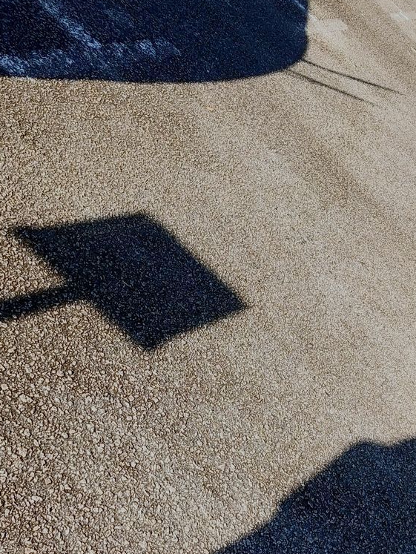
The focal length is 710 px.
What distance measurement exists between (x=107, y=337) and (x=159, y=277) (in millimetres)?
546

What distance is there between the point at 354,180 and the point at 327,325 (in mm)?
1802

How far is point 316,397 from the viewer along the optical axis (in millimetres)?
3614

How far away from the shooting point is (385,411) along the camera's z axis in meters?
3.84

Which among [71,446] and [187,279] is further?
[187,279]

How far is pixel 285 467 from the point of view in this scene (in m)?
3.19

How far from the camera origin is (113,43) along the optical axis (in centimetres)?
487

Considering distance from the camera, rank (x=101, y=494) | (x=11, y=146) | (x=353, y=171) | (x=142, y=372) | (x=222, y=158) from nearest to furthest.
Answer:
(x=101, y=494), (x=142, y=372), (x=11, y=146), (x=222, y=158), (x=353, y=171)

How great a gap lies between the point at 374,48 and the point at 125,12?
353 cm

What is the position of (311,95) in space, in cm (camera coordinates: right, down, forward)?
(87, -153, 604)

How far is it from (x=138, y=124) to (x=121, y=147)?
0.32 metres

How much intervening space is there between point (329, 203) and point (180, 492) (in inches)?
110

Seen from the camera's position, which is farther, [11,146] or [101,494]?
[11,146]

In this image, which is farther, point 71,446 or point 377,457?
point 377,457

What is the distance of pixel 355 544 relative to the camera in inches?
122

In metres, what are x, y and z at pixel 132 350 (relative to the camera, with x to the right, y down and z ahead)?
(-0.34, 0.33, 3.17)

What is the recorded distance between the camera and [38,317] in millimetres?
3009

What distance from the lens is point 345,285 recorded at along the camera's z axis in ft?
14.7

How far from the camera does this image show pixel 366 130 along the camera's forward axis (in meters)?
6.23

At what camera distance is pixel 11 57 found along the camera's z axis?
164 inches

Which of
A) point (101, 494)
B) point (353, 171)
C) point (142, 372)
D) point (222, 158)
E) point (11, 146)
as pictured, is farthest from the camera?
point (353, 171)

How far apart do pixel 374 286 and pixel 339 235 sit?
1.44 ft

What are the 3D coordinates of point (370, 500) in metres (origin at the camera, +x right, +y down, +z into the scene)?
(0.78, 1.08, 3.35)
